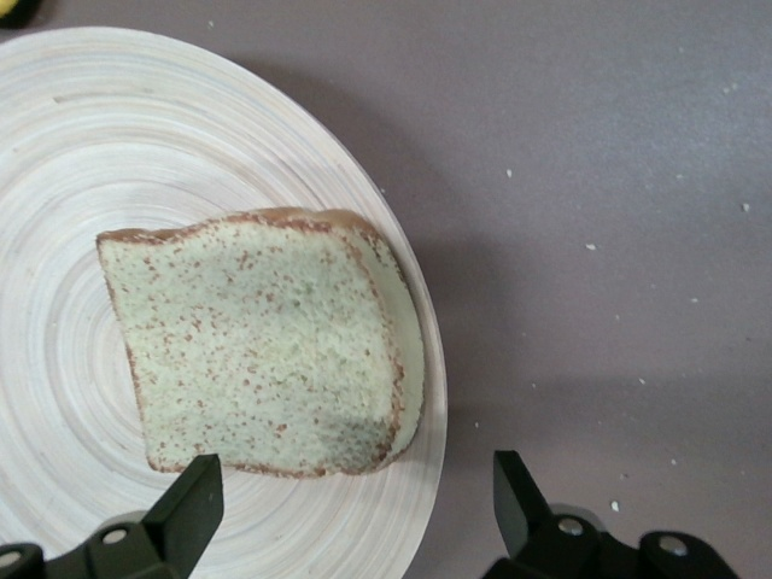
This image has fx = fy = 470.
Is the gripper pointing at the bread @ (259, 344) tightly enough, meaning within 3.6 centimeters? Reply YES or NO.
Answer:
NO
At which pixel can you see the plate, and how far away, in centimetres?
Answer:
(72, 158), 21.4 centimeters
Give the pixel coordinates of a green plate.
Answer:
I'd need a view that shows the green plate, and this one doesn't.
